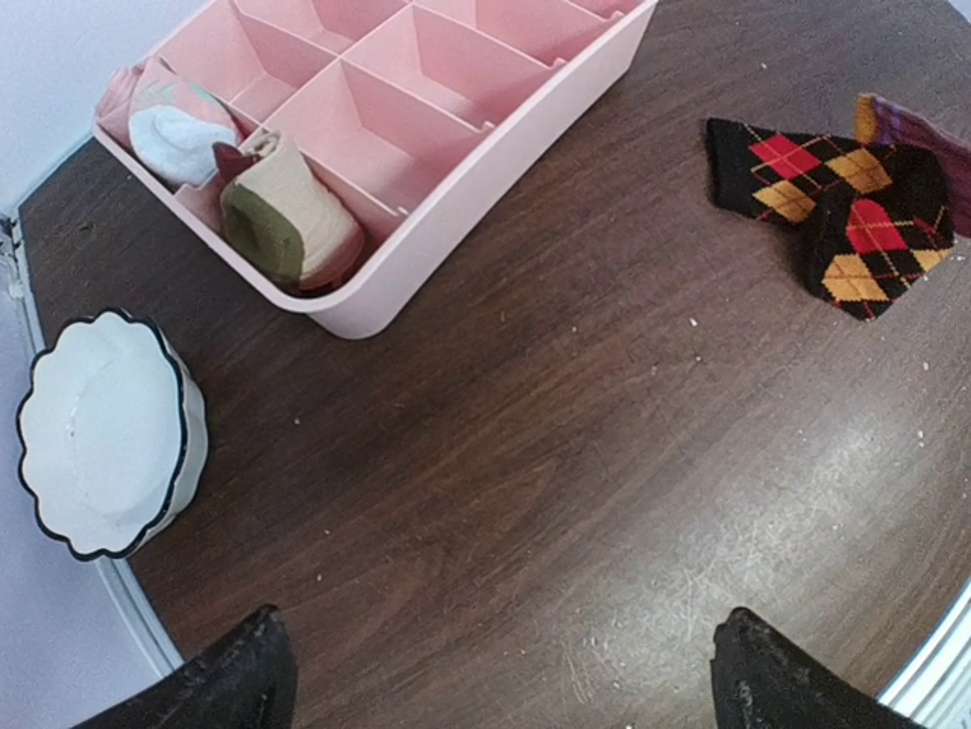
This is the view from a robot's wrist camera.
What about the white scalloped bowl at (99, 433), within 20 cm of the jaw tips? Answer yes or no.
no
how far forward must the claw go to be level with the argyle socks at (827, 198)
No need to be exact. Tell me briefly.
24 cm.
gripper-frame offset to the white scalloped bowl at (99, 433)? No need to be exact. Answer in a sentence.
Move 25 cm to the left, 5 cm down and 15 cm forward.
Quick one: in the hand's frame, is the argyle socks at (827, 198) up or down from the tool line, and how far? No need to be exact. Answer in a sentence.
The gripper's vertical error to the argyle socks at (827, 198), expressed in its own frame, is 8 cm up.
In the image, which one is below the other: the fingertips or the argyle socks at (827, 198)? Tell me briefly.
The fingertips appear below the argyle socks at (827, 198) in the image.
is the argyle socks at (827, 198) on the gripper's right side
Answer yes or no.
yes
